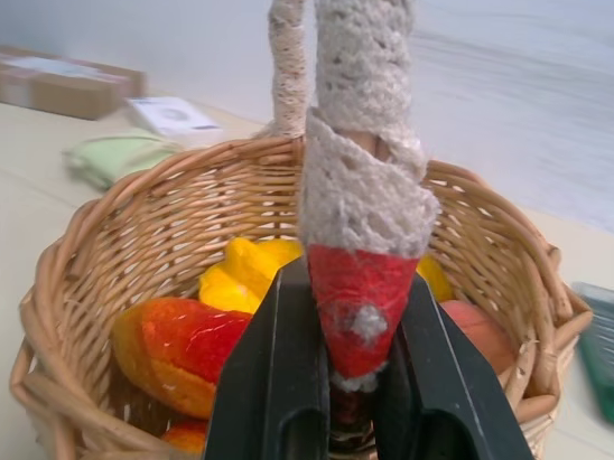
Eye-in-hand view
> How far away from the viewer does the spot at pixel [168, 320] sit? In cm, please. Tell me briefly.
The spot at pixel [168, 320] appears at a camera distance of 18.9 cm.
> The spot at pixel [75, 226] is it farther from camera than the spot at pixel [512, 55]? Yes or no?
no
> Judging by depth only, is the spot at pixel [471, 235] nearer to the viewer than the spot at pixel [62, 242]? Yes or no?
no
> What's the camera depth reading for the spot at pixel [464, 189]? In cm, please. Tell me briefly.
Along the camera's viewing axis, the spot at pixel [464, 189] is 23.9 cm out.
